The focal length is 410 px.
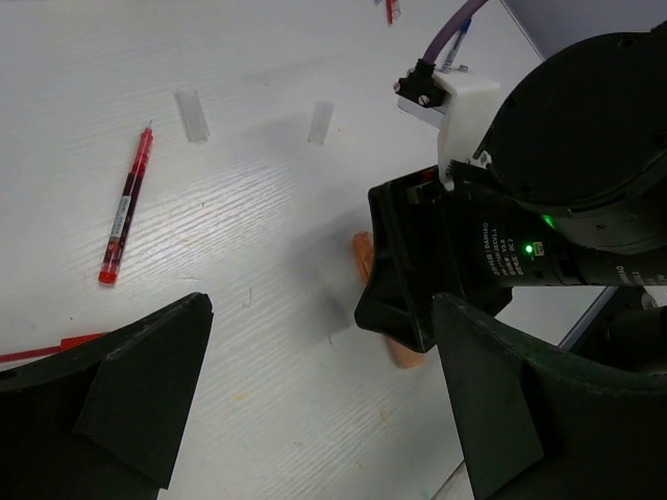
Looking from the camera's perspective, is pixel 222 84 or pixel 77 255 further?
pixel 222 84

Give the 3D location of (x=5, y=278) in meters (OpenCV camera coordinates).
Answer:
(-0.189, 0.013, 0.230)

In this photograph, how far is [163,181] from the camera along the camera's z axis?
288 millimetres

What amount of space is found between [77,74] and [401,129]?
0.28 meters

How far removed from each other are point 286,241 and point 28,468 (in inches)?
9.93

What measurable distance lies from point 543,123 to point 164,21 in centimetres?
32.7

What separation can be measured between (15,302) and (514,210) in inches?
10.85

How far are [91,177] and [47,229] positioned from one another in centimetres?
4.4

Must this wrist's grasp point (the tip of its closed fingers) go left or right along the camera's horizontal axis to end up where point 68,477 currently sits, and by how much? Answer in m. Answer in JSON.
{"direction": "left", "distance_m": 0.043}

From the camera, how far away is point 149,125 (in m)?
0.30

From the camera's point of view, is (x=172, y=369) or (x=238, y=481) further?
(x=238, y=481)

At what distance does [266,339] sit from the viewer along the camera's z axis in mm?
282

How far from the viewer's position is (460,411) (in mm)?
119

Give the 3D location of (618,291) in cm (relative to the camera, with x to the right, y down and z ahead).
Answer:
(32.5, 4.1, 46.5)

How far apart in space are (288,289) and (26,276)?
16.0 cm

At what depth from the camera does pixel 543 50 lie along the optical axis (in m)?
0.62

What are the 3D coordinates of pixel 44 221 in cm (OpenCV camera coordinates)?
(-17.9, -2.1, 24.8)

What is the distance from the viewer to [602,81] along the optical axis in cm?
11.9

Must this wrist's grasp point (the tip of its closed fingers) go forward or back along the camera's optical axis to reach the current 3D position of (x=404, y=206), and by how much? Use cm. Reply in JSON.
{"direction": "forward", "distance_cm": 6.9}

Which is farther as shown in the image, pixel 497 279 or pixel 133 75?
pixel 133 75

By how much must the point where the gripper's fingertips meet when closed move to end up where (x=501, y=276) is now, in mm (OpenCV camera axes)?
(95, -5, 70)

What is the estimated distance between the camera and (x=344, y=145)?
1.209ft

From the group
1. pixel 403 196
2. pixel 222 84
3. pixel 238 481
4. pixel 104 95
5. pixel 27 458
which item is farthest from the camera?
pixel 222 84

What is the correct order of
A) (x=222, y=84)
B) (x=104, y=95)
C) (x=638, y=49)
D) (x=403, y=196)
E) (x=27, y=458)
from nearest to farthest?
(x=27, y=458), (x=638, y=49), (x=403, y=196), (x=104, y=95), (x=222, y=84)

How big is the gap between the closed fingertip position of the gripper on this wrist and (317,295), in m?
0.16

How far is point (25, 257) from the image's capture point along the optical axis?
0.24 meters

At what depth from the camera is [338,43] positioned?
40.9 cm
